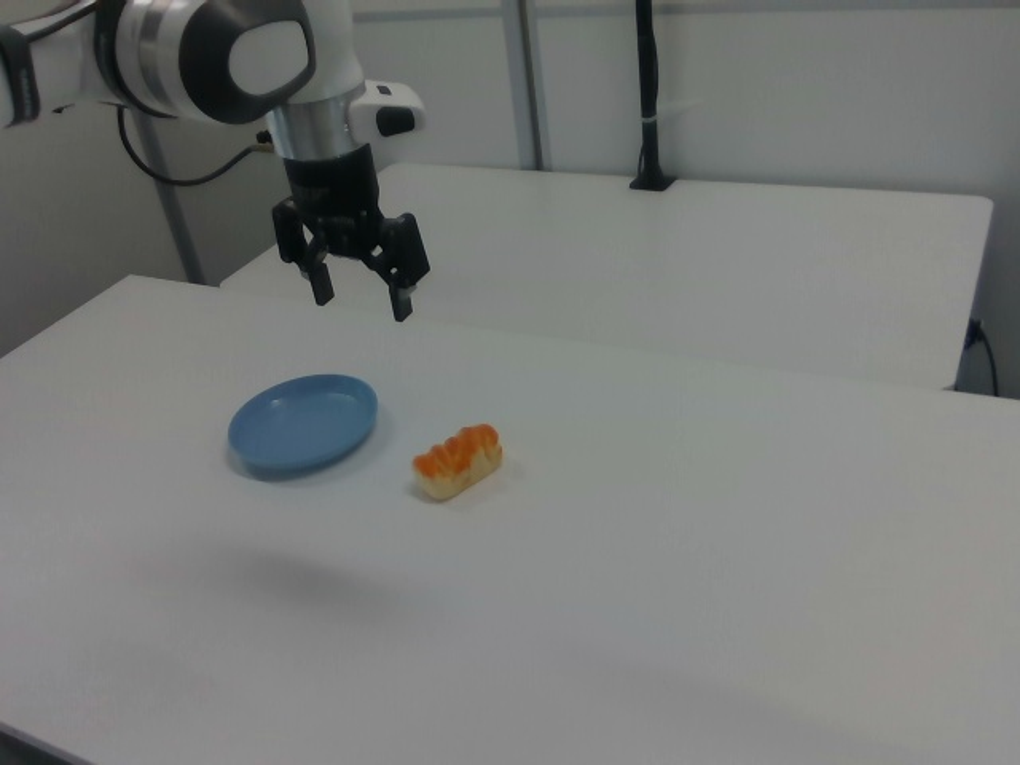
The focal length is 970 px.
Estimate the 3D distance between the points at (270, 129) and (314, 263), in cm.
14.9
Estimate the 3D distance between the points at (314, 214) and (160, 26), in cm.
20.3
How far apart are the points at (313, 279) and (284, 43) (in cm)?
26.8
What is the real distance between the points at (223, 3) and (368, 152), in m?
0.188
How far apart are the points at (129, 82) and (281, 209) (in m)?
0.201
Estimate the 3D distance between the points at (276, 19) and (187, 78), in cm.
7.7
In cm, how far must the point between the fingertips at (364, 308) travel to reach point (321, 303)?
4.4
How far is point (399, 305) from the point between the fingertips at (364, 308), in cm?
5.4
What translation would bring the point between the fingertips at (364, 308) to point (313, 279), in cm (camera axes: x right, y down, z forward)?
-4.8, -2.7, -0.6
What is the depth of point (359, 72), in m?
0.790
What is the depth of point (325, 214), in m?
0.826
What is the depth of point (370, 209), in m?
0.841
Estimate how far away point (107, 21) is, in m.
0.701
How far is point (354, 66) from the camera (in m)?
0.781
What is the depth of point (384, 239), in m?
0.877
